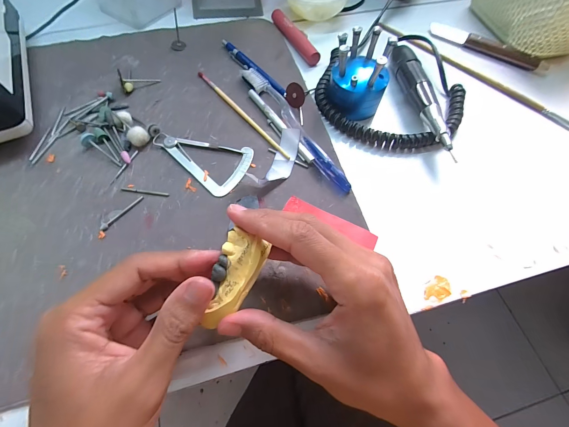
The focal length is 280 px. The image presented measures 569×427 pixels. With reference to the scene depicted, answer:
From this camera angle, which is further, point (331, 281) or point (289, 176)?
point (289, 176)

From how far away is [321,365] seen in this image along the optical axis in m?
0.147

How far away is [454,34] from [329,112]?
0.781 ft

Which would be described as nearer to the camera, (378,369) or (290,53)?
(378,369)

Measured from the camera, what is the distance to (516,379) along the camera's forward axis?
3.268ft

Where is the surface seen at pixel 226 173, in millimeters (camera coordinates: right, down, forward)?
(-55, -38, 265)

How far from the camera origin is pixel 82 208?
245mm

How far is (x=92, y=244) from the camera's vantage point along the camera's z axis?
230 millimetres

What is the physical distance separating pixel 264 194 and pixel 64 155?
7.83 inches

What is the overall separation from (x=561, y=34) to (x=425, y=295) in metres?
0.363

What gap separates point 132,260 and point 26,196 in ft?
0.607

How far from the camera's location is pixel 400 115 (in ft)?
1.041

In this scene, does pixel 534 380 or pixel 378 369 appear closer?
pixel 378 369

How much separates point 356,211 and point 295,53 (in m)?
0.234

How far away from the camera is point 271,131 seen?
0.952 ft

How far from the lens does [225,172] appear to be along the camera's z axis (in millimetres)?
265

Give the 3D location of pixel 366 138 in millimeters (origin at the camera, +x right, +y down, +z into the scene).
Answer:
(85, -77, 288)

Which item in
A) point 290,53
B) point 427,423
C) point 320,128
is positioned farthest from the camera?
point 290,53

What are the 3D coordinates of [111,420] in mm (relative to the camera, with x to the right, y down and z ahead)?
(-75, 90, 121)

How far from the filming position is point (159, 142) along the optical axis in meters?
0.280

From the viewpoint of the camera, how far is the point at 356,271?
14.2 centimetres

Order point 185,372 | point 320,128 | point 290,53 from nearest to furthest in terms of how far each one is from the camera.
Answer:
1. point 185,372
2. point 320,128
3. point 290,53

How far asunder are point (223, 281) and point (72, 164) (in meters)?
0.217
